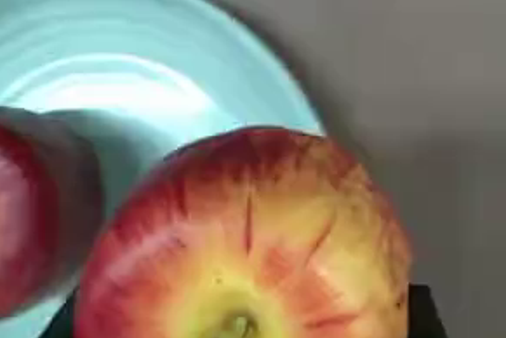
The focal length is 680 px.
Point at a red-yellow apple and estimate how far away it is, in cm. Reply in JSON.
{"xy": [240, 333], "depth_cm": 11.4}
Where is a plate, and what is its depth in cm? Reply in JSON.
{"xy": [139, 61], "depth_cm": 25.3}
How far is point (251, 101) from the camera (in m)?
0.242
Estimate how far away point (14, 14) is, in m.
0.254
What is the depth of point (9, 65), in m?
0.259
